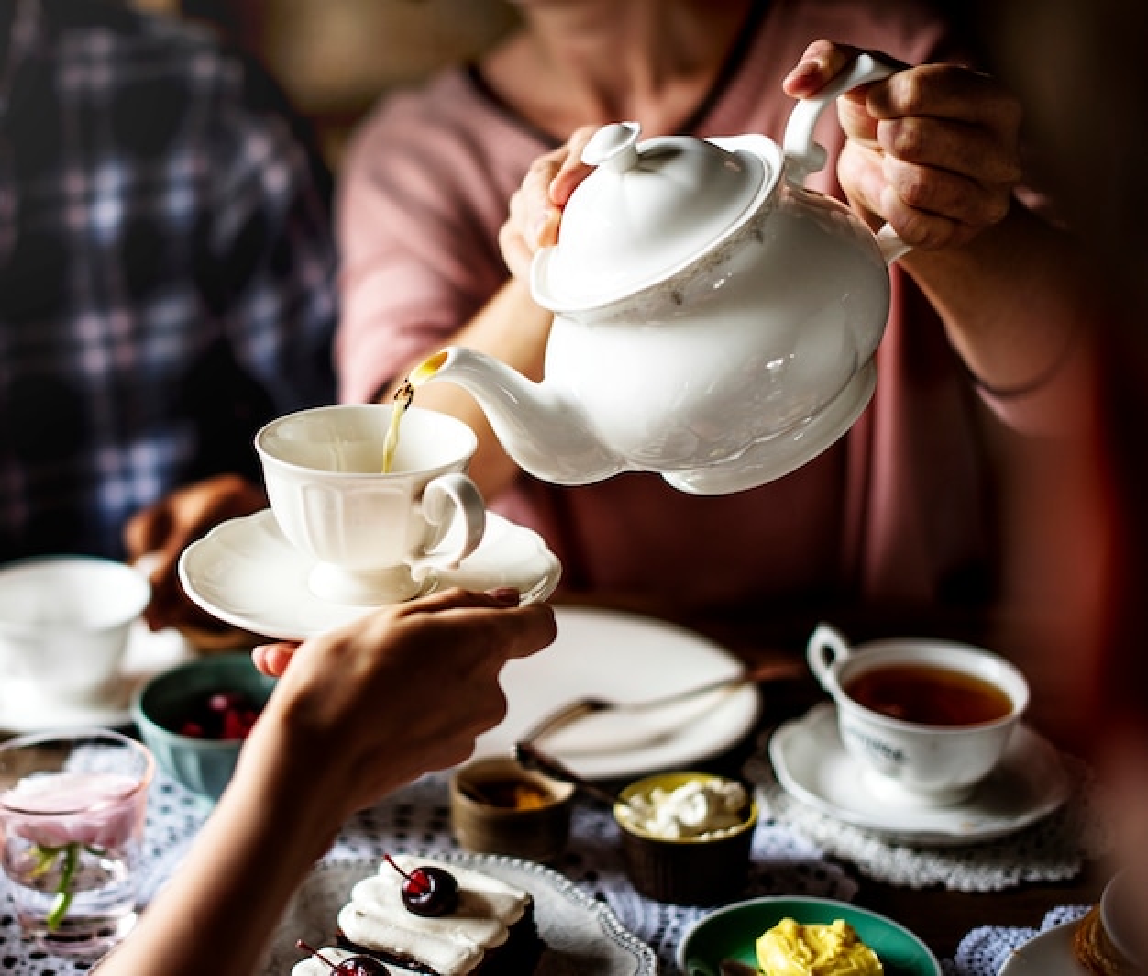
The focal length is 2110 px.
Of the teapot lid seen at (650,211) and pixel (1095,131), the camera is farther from pixel (1095,131).
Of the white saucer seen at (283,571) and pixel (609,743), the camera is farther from pixel (609,743).
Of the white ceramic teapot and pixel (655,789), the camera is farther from pixel (655,789).
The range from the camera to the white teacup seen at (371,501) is 0.812 m.
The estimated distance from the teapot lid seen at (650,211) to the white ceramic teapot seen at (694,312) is 0.041 m.
